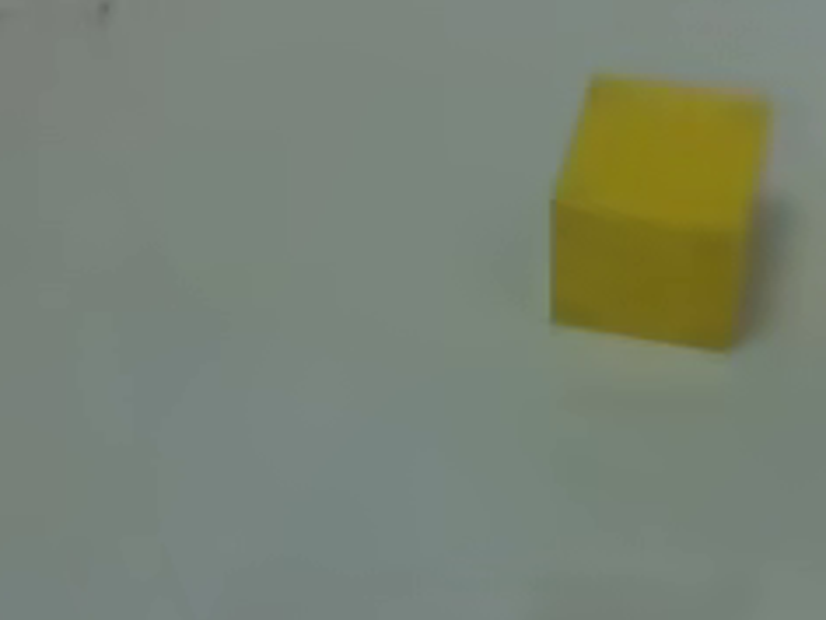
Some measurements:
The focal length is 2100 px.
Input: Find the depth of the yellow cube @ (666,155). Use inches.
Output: 17.7 in
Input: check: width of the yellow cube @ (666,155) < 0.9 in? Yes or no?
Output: No
